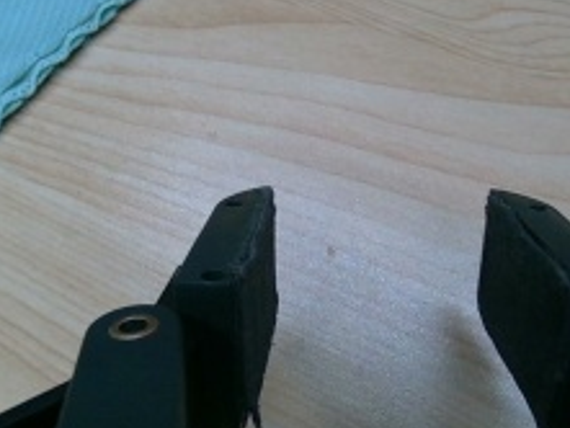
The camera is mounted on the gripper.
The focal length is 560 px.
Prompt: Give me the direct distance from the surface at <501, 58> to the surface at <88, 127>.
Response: Somewhere around 11.5 cm.

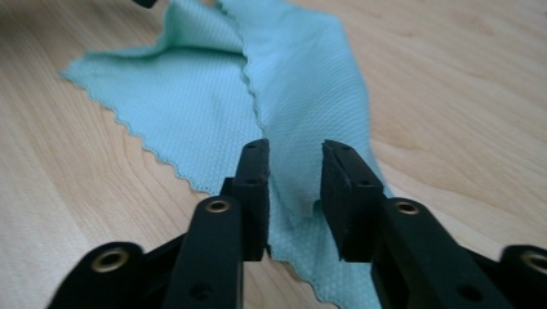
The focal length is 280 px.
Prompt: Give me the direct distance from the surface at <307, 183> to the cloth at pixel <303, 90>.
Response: Somewhere around 6.1 cm.

